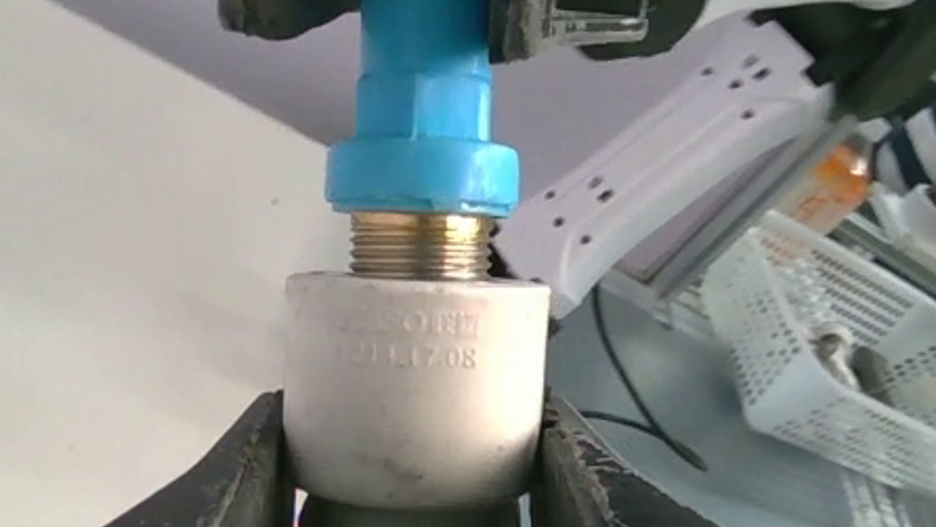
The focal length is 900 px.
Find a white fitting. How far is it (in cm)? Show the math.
Pixel: (412, 353)
Opposite edges: (286, 387), (541, 399)
Apparent size = √((541 − 286)² + (399 − 387)²) = 255 px
Physical size ≈ 3.6 cm
Distance = focal length × physical size / apparent size = 900 × 3.6 / 255 = 12.7 cm
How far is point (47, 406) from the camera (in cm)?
48.9
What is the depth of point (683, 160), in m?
0.495
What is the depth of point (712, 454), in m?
0.782
